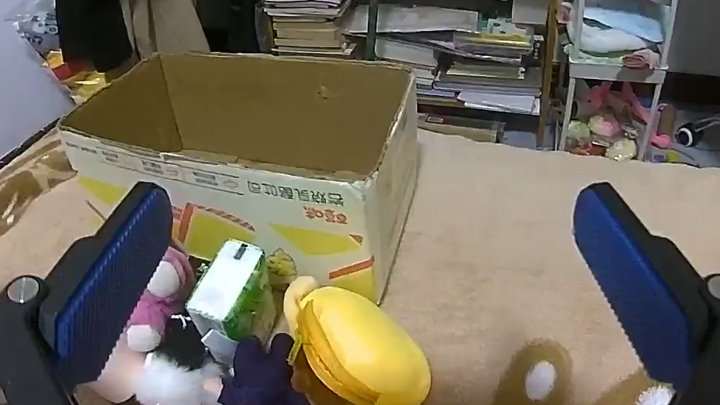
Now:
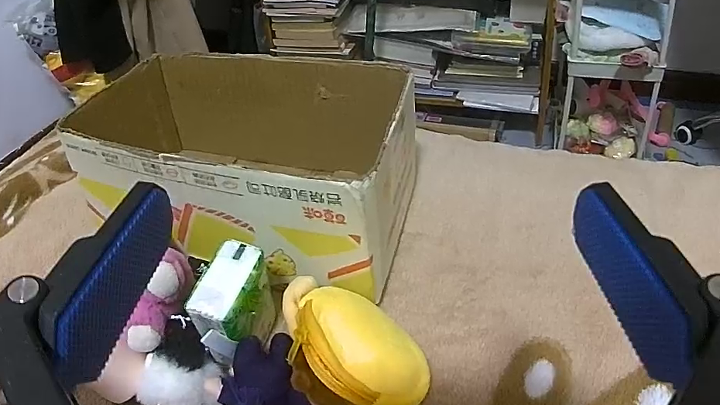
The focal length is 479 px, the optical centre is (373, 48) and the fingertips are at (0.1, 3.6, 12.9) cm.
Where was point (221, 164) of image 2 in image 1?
[223, 163]
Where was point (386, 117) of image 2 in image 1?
[388, 117]
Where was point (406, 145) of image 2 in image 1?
[408, 145]
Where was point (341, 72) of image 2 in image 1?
[342, 72]
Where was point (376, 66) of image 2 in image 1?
[378, 66]
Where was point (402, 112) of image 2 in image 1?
[404, 113]
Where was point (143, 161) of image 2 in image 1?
[143, 160]
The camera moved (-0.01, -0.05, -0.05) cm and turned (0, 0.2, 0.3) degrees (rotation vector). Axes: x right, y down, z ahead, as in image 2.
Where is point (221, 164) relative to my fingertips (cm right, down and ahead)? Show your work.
Same point in image 1: (223, 163)
Lens distortion: small
Corrected for the turn = (223, 163) rotated by (0, -0.2, -0.3) degrees = (222, 164)
Shift in x = 222 − 221 = 1 px, too small to triangulate
Depth by eye ≈ 26.1 cm
Right of the camera ≈ -8.8 cm
Down from the camera ≈ 6.7 cm
Offset = (right, down, depth) − fingertips = (-8.8, 6.7, 26.1) − (0.1, 3.6, 12.9) = (-8.9, 3.1, 13.2) cm
Between the fingers? no
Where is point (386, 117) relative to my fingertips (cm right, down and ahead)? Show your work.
Same point in image 1: (388, 117)
Lens distortion: small
Corrected for the turn = (388, 117) rotated by (0, -0.2, -0.3) degrees = (387, 117)
Shift in x = 387 − 386 = 1 px, too small to triangulate
Depth by eye ≈ 38.7 cm
Right of the camera = (x − centre x) × depth / focal length = (386 − 373) × 38.7 / 479 = 1.1 cm
Down from the camera = (y − centre y) × depth / focal length = (117 − 48) × 38.7 / 479 = 5.6 cm
Offset = (right, down, depth) − fingertips = (1.1, 5.6, 38.7) − (0.1, 3.6, 12.9) = (1.0, 2.0, 25.8) cm
Between the fingers? no
